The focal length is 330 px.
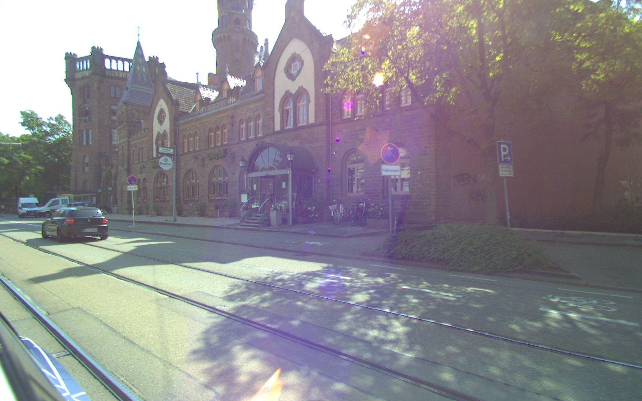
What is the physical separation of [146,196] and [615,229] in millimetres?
36354

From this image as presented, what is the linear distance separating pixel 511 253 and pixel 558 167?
551 inches

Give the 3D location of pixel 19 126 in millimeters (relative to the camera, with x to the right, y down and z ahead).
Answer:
(-67448, -16153, 75822)

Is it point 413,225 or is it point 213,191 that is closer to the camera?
point 413,225

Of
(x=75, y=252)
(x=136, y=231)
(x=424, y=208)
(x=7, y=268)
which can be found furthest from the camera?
(x=136, y=231)

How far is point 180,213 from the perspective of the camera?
2907cm

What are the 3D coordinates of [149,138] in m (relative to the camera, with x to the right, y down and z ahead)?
(-16.05, -5.72, 32.17)

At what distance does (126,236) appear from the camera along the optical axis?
1780 centimetres

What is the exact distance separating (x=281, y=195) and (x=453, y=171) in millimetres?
10156

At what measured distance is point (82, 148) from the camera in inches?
1946

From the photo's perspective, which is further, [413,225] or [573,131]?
[573,131]

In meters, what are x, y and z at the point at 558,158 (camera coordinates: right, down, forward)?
(13.06, -2.15, 17.96)

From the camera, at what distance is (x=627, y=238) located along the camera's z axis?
11.4 m

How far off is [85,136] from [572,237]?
58406mm

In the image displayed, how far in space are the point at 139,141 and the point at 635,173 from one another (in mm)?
41103

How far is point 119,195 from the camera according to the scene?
37.9m

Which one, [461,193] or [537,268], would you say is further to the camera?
[461,193]

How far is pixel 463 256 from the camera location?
25.7ft

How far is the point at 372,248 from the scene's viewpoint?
10.6m

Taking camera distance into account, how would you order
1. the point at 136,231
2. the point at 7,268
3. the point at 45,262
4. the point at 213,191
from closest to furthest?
1. the point at 7,268
2. the point at 45,262
3. the point at 136,231
4. the point at 213,191

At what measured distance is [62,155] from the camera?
73.5 meters

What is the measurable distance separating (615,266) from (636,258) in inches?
61.6

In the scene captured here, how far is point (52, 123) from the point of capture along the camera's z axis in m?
72.7
